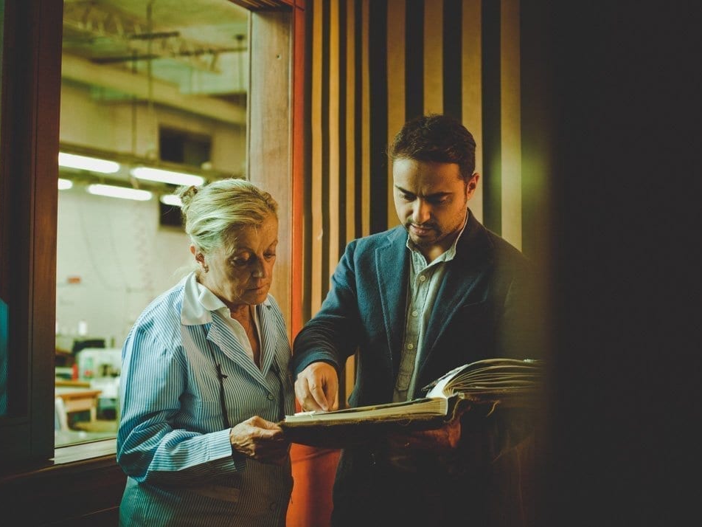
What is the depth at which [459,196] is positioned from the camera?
1503mm

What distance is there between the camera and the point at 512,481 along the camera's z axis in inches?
59.3

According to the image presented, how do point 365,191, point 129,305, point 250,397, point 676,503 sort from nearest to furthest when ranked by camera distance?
point 676,503 < point 250,397 < point 365,191 < point 129,305

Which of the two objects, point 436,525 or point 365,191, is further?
point 365,191

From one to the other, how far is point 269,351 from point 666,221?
1.19 m

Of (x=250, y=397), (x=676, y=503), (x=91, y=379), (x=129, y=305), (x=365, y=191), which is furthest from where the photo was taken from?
(x=129, y=305)

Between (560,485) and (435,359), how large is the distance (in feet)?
3.43

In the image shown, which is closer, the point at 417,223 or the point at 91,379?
the point at 417,223

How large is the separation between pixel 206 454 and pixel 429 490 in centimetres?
55

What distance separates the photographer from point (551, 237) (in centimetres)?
42

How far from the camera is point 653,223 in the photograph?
1.27ft

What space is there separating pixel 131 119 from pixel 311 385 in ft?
25.4

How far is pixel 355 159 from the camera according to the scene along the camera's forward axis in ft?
7.75

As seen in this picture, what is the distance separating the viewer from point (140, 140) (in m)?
8.23

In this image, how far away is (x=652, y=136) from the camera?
0.39 metres

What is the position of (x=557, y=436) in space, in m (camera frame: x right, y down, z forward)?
(0.14, 0.12, 0.42)

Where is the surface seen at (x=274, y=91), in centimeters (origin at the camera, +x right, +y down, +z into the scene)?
(-30, -67, 243)

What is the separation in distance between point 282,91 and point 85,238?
6.66m

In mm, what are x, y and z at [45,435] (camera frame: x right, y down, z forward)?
(-815, 459, 1665)

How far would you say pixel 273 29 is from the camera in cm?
243

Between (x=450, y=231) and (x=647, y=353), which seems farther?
(x=450, y=231)

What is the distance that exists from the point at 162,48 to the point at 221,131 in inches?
111

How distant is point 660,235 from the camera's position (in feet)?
1.27
